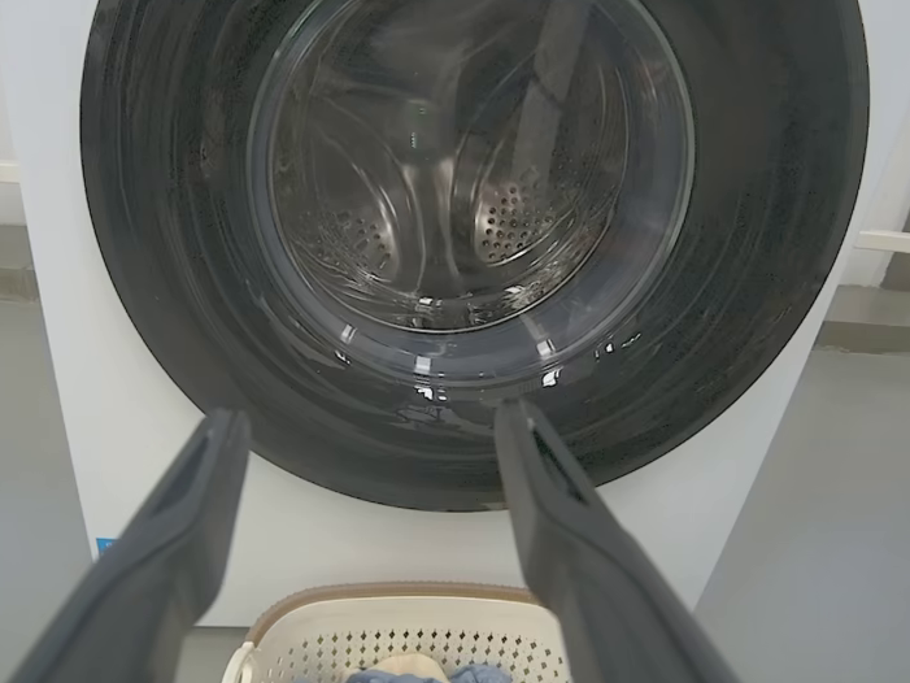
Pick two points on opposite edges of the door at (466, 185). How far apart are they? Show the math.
True span ≈ 44.7 cm
Edge pixels: (85, 185), (858, 185)
Span in the image = 858 - 85 = 773 px
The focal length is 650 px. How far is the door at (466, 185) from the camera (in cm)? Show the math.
Distance = focal length * true span / span in the image = 650 * 44.7 / 773 = 37.6 cm
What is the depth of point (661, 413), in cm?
44.6
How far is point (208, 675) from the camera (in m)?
0.558
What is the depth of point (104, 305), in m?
0.444
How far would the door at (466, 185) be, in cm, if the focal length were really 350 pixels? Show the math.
Distance = focal length * true span / span in the image = 350 * 44.7 / 773 = 20.2 cm
